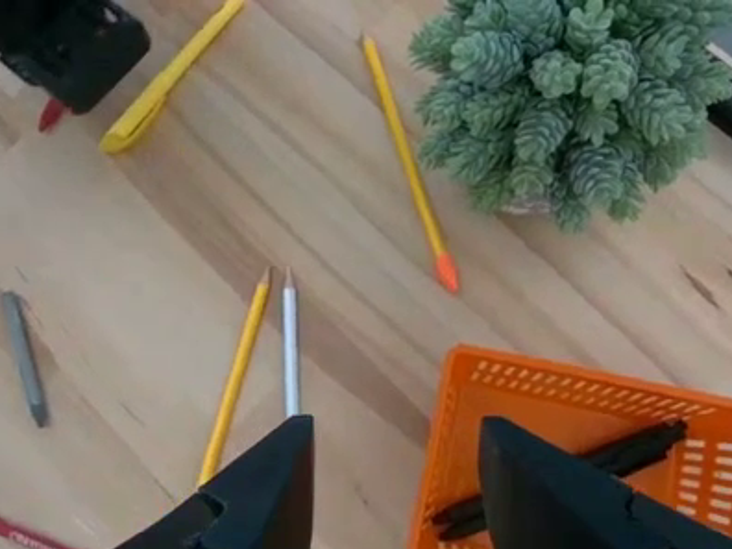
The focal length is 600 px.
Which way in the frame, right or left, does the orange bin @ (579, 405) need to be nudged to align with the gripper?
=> left
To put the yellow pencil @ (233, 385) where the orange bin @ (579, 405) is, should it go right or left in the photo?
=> right
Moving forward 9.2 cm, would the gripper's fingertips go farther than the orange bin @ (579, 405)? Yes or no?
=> No.
